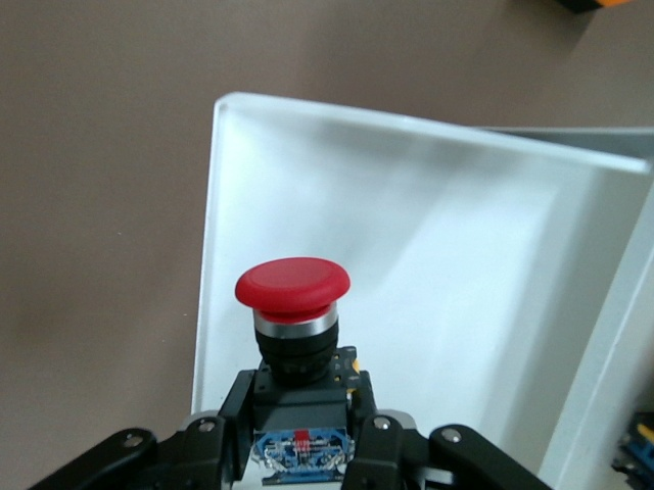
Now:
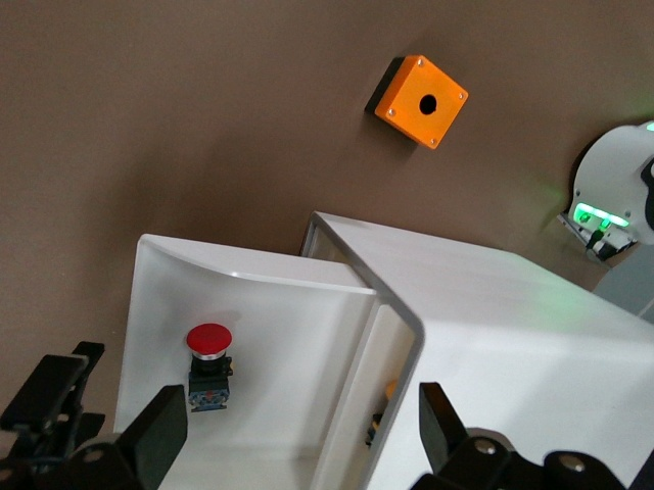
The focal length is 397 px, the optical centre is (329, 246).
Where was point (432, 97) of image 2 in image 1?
out of view
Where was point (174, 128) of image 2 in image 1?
[256, 17]
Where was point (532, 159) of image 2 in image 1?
out of view
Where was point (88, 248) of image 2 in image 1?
[152, 197]
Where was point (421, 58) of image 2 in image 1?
out of view
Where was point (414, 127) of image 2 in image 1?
out of view
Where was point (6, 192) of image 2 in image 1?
[50, 119]
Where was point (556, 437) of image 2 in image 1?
out of view
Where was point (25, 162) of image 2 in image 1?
[70, 76]
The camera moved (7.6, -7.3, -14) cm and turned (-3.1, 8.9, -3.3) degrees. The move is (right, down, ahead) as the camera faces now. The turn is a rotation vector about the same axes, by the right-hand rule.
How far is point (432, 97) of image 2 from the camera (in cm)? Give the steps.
Match in image 1: out of view, so can't triangulate
Estimated depth ≈ 44.4 cm
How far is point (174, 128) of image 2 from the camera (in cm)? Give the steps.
Match in image 1: (256, 17)
Lens distortion: small
Without the rotation = (256, 17) rotated by (3.1, -8.9, 3.3) degrees = (201, -29)
Parallax in y = -29 - 128 = -157 px
Pixels from centre = -29 - 246 = -275 px
Depth = (focal length · move down - pixels from centre · move ahead) / parallax = (397 · (-7.3) - (-275) · (-14)) / (-157) = (-2898.1 - 3850) / (-157) = -6748.1 / (-157) = 43.0 cm
